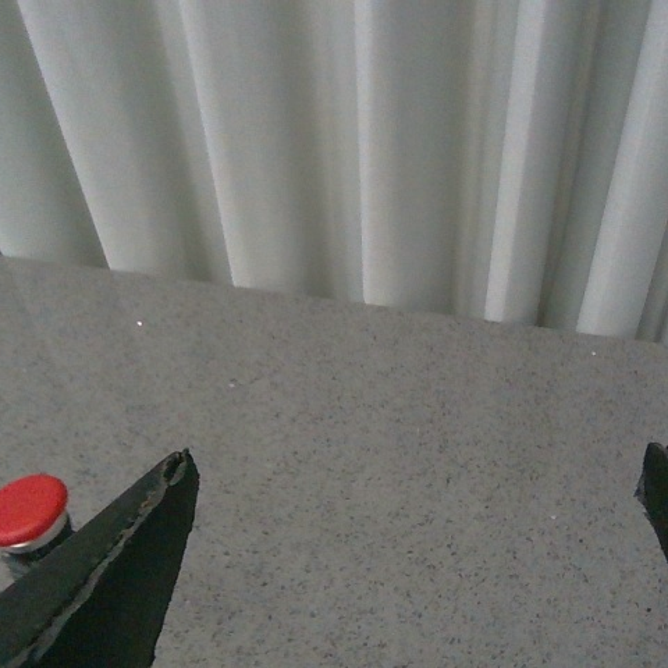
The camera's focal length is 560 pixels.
Is the red button located at (27, 507) leftward or rightward of the gripper?
left

Along the viewing direction, how far away is the red button located at (27, 507)?
approx. 255 mm

